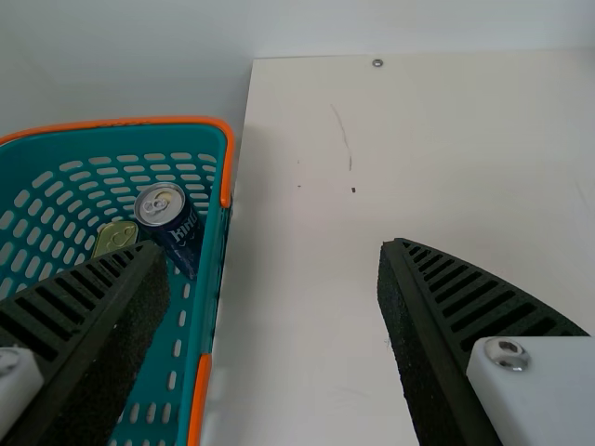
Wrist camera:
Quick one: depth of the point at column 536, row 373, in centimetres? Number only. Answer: 6.2
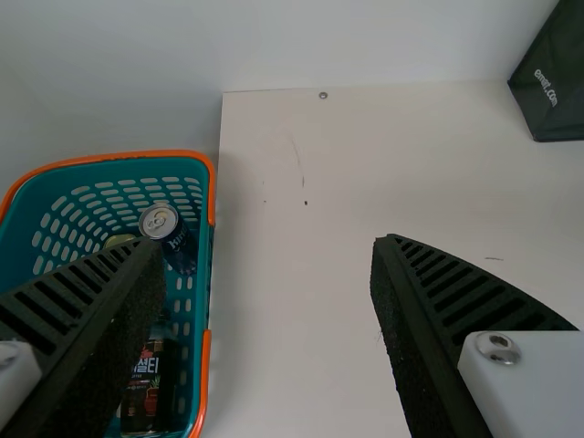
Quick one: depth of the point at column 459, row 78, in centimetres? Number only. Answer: 60.2
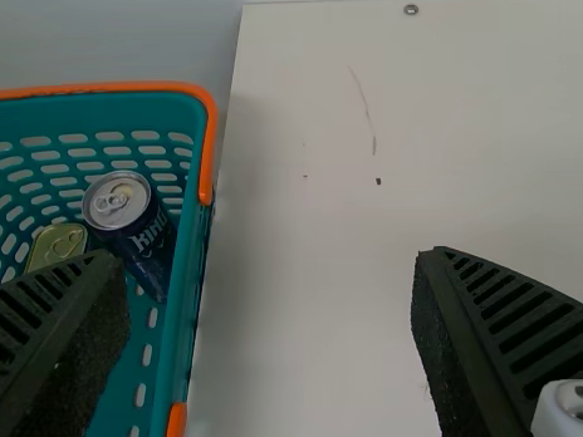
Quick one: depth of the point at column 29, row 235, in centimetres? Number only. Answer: 51.1
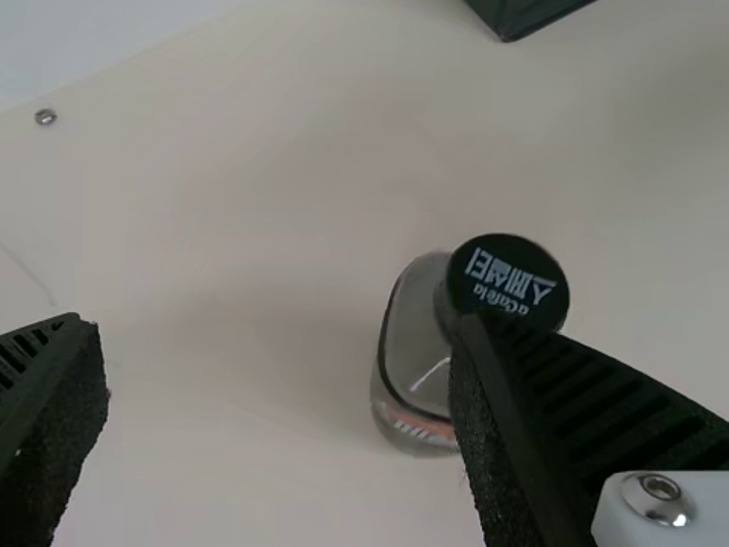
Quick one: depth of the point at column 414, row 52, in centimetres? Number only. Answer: 44.1
